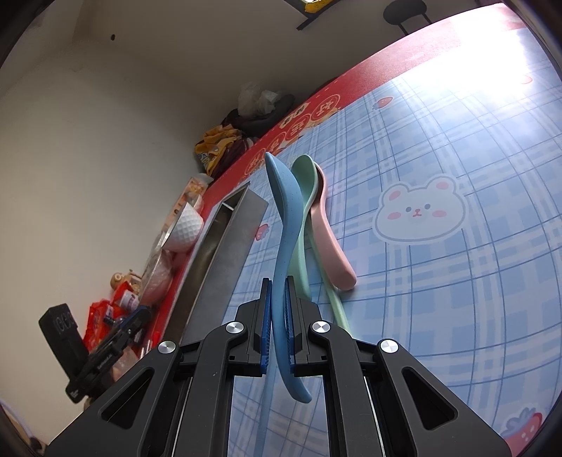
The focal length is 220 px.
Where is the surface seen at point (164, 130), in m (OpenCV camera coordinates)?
(-0.613, -0.559, 0.973)

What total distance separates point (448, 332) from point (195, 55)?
1.519 metres

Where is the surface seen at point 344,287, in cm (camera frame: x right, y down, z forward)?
(4.2, 3.3, 12.8)

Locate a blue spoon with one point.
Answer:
(286, 225)

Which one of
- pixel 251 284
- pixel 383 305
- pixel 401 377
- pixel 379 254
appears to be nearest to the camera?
pixel 401 377

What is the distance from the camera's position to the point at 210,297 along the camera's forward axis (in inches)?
8.84

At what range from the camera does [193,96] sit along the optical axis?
1.146 meters

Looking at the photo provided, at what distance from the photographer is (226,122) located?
1.047 meters

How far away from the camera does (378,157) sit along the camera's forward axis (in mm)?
170

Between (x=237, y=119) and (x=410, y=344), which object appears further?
(x=237, y=119)

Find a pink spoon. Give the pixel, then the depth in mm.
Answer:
(327, 239), 143 mm

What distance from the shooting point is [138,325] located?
0.691 feet

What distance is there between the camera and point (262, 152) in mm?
490

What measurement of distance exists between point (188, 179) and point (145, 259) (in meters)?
0.458

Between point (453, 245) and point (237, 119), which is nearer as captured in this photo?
point (453, 245)

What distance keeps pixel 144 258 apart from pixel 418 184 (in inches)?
36.74

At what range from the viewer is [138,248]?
0.774 m

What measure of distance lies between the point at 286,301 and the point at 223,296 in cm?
15.3

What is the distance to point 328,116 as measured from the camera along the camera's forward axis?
307 mm
